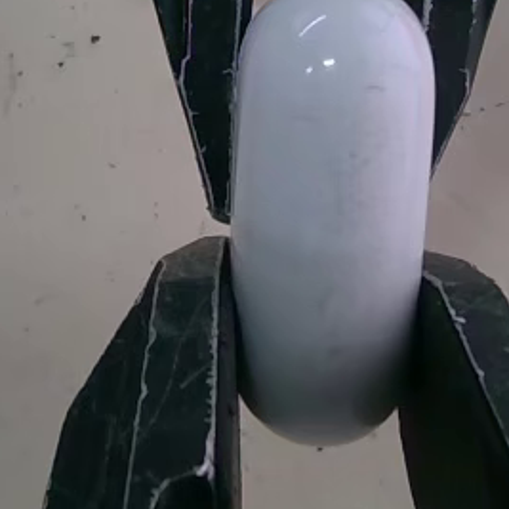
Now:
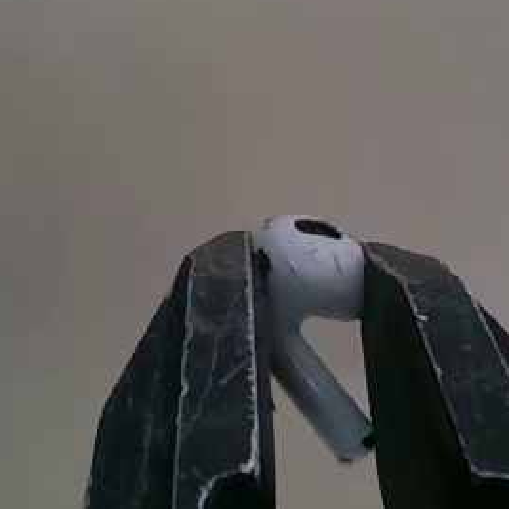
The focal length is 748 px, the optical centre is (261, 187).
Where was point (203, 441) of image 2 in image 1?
on the gripper
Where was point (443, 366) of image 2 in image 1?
on the gripper
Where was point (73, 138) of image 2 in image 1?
out of view
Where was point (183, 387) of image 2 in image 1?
on the gripper
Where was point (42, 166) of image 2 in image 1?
out of view
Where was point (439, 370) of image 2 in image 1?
on the gripper
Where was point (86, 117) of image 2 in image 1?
out of view
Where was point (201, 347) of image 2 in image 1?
on the gripper
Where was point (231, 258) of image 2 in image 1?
on the gripper
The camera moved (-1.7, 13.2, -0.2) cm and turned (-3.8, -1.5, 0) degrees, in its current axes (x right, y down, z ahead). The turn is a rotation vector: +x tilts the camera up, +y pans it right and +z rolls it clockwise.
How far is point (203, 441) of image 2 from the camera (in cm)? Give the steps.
In image 1: it moves with the camera, so can't triangulate
Depth ≈ 6.0 cm
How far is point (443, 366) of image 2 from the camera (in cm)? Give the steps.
In image 1: it moves with the camera, so can't triangulate
Depth ≈ 6.7 cm
